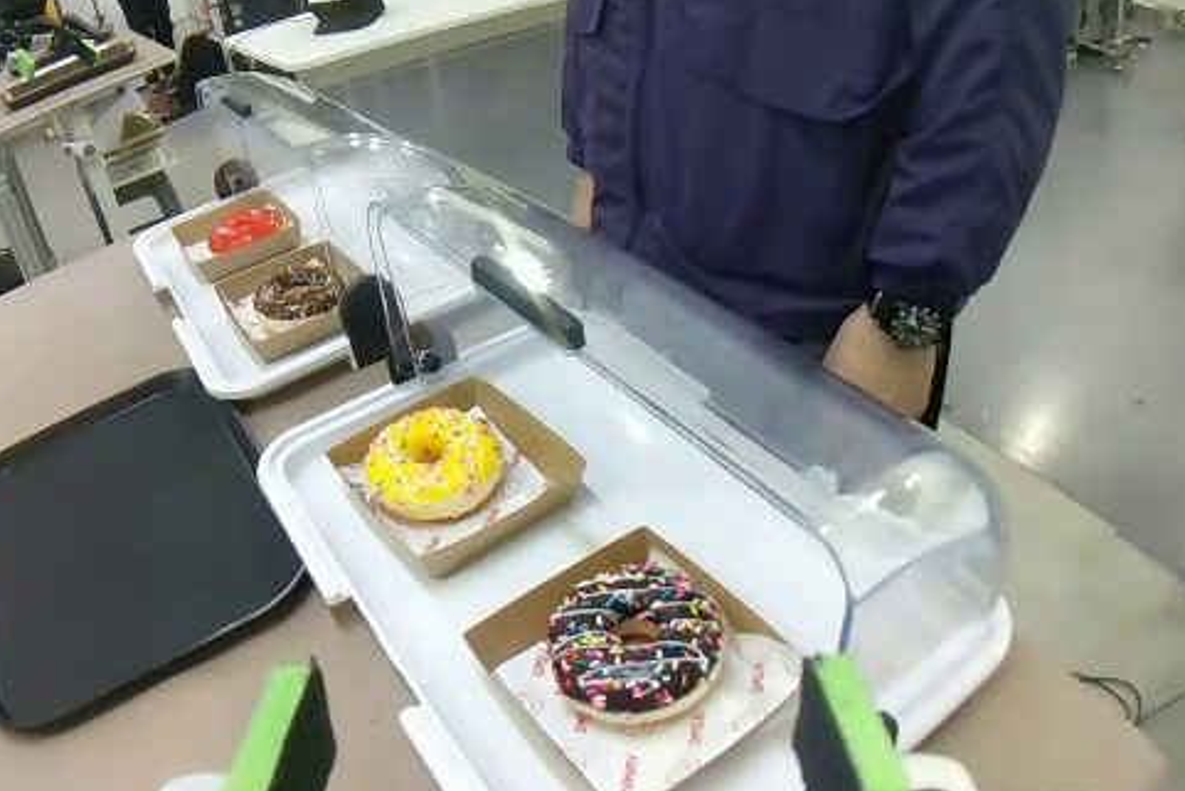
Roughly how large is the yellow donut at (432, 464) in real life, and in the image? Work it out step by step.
Real size: about 9.4 cm
Edges: (365, 465), (503, 465)
Size in pixels = 503 - 365 = 138 px
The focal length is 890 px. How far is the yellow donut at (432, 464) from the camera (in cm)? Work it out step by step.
Distance = focal length * real size / size in pixels = 890 * 9.4 / 138 = 60.6 cm
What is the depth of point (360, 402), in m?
0.67
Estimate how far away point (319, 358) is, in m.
0.74
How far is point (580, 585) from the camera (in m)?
0.50
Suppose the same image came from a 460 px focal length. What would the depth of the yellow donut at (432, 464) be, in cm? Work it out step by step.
Distance = focal length * real size / size in pixels = 460 * 9.4 / 138 = 31.3 cm
